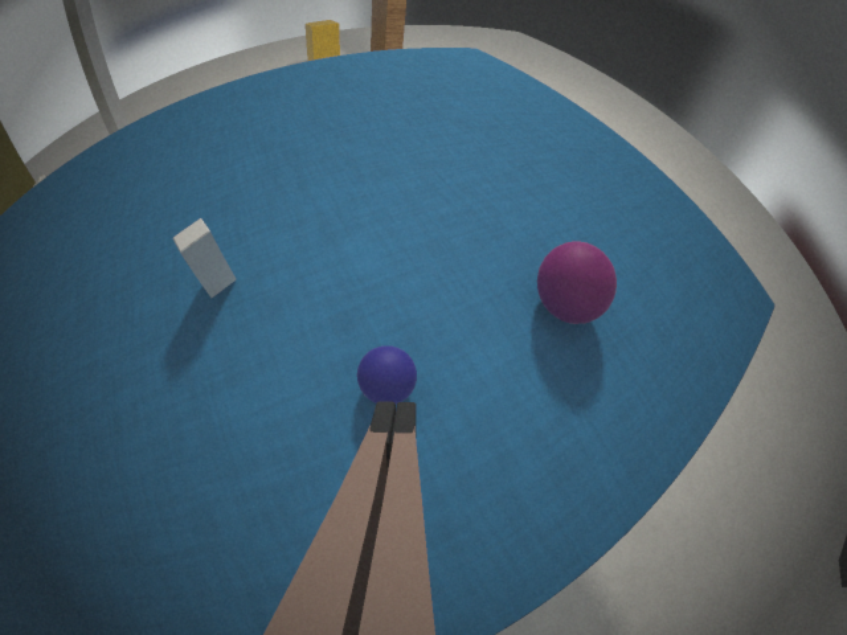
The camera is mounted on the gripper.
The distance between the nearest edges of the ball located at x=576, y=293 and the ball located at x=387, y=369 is 9.6 cm.
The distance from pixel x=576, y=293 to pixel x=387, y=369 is 12.1 cm.
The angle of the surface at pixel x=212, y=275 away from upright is 0 degrees.
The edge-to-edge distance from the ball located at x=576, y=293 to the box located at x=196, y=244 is 21.5 cm.
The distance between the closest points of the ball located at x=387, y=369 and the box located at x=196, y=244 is 12.2 cm.
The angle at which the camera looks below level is 59 degrees.
